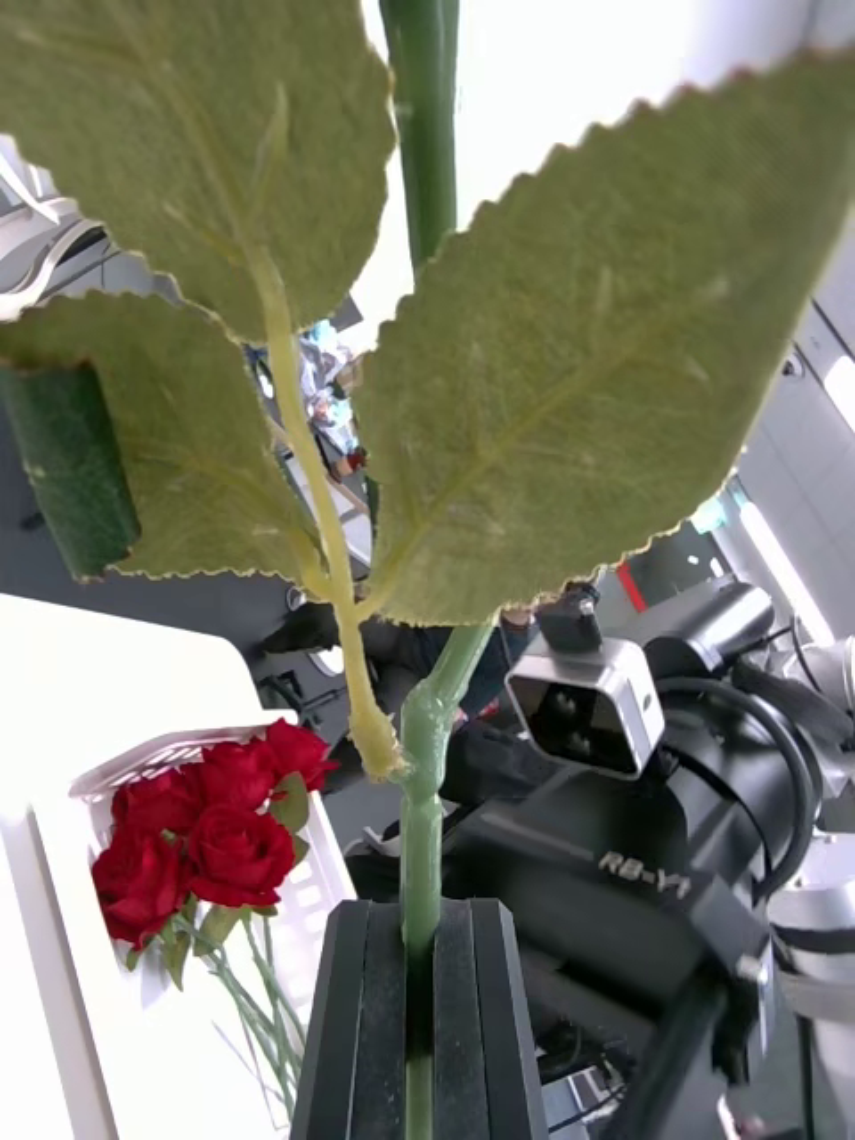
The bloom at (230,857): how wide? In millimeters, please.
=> 77 mm.
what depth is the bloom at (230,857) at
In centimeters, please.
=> 51.7 cm.
